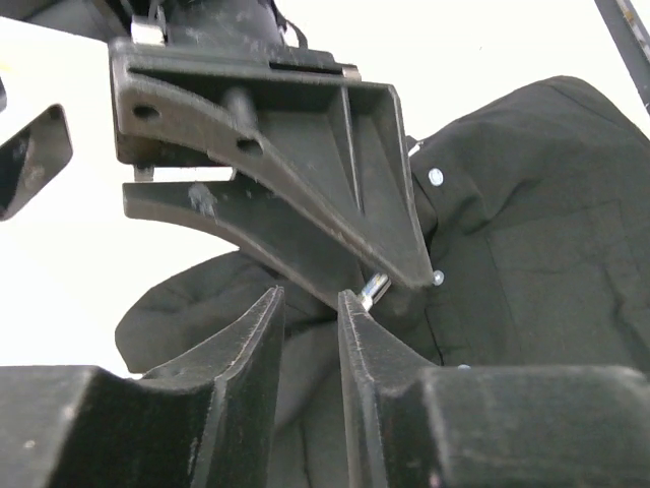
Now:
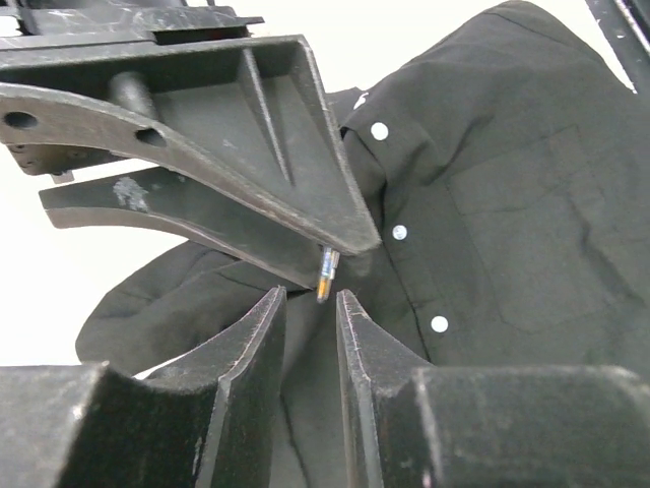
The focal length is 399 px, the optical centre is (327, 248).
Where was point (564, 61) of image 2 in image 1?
[613, 140]
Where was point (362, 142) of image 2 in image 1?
[419, 185]
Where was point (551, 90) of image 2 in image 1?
[599, 165]
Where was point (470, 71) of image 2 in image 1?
[524, 136]
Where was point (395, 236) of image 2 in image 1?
[431, 280]
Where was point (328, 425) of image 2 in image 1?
[341, 457]
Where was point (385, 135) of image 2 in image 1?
[440, 182]
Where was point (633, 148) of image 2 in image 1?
out of view
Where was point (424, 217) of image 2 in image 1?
[462, 266]
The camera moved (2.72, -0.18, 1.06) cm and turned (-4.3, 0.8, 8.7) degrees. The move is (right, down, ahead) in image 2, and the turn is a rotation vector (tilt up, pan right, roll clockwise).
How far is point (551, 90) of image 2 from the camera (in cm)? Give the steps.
In image 1: (599, 165)
Lens distortion: small
Corrected for the turn = (599, 165) rotated by (4.3, -0.8, -8.7) degrees = (579, 94)
Shift in x = 579 − 551 = 28 px
Pixels from centre = 579 − 327 = 252 px
Depth = (focal length × move right − pixels from centre × move ahead) / shift = (399 × 2.72 − 252 × 1.06) / 28 = (1085.28 − 267.12) / 28 = 818.16 / 28 = 29.2 cm
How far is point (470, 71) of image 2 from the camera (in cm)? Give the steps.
In image 1: (524, 136)
Lens distortion: small
Corrected for the turn = (524, 136) rotated by (4.3, -0.8, -8.7) degrees = (501, 75)
Shift in x = 501 − 470 = 31 px
Pixels from centre = 501 − 327 = 174 px
Depth = (focal length × move right − pixels from centre × move ahead) / shift = (399 × 2.72 − 174 × 1.06) / 31 = (1085.28 − 184.44) / 31 = 900.84 / 31 = 29.1 cm
